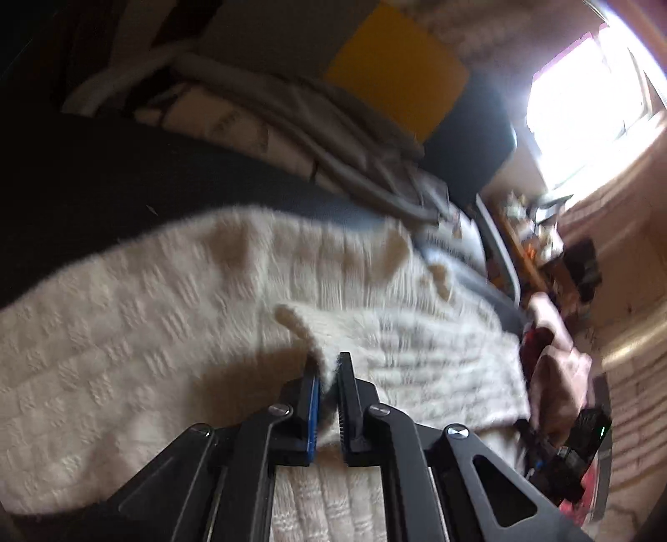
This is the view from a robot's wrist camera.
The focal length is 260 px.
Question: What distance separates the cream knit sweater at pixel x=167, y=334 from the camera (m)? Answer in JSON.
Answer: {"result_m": 0.119}

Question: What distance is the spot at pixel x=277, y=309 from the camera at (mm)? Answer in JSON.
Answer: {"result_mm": 160}

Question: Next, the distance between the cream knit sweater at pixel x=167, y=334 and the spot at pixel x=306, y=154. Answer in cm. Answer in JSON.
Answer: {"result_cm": 47.0}

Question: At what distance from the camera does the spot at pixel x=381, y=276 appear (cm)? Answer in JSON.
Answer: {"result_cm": 22.8}

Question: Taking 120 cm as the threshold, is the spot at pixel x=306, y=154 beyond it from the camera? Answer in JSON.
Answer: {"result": false}

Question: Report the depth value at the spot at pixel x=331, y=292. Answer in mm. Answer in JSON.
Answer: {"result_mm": 194}

